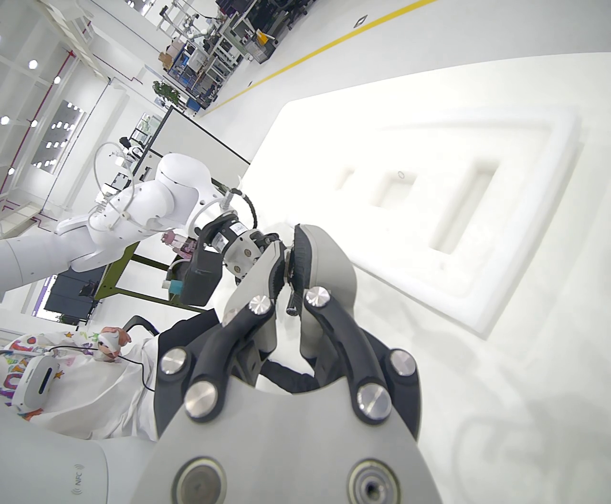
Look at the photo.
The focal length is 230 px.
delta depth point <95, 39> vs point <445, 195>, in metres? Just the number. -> 4.49
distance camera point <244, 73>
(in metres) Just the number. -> 4.23
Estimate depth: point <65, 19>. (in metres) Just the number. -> 3.40
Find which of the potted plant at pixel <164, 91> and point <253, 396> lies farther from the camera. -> potted plant at pixel <164, 91>
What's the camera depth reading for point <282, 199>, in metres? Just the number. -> 0.52
